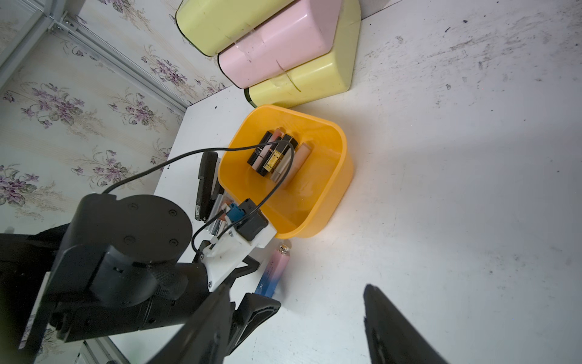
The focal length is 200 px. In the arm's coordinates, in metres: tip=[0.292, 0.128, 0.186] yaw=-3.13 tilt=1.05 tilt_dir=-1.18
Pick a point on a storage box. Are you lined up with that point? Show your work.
Storage box: pixel (343, 164)
Spot straight below the gripper: (381, 296)
Offset right in the picture ≈ -0.007 m
Offset up in the picture ≈ 0.134 m
Picture right, in the arm's axes = (cos(yaw), sin(yaw)) = (cos(-3.13), sin(-3.13)) = (-1.000, -0.012)
Picture up, in the arm's axes = (-sin(yaw), cos(yaw)) = (0.012, -1.000)
Move = offset right × picture right + offset up × picture up = -0.007 × (-1.000, -0.012) + 0.134 × (0.012, -1.000) = (0.009, -0.134) m
Target = tip + move = (0.292, 0.128) + (0.009, -0.134) = (0.301, -0.006) m
Distance to move = √(0.009² + (-0.134)²) = 0.134 m
Lined up (within 0.02 m)? 0.134 ≥ 0.02, so no
